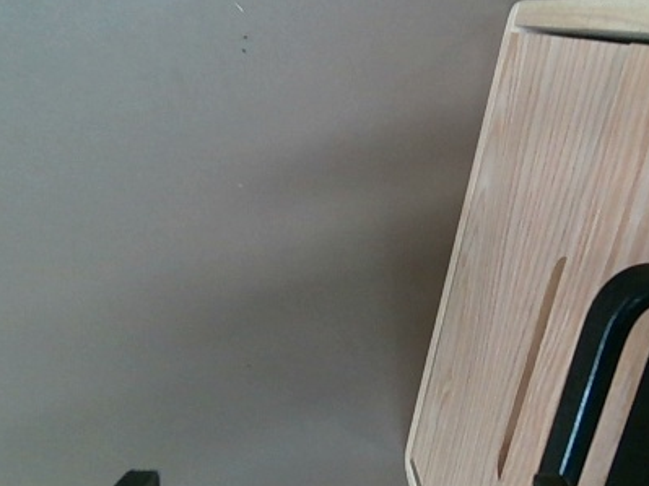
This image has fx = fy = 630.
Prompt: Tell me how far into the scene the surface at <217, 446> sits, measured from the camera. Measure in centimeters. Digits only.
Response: 46.3

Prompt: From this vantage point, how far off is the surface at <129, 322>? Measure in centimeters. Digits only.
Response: 42.5

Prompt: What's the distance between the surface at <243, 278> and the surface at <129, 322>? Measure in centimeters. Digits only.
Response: 7.9

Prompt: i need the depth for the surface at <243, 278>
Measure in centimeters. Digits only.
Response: 42.0

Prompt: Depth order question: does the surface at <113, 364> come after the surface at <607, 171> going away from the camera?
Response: Yes

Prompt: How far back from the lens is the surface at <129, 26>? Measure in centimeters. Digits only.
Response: 36.4

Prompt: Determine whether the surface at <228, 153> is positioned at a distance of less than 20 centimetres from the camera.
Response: No

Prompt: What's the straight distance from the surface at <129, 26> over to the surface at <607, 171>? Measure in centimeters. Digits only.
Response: 27.0

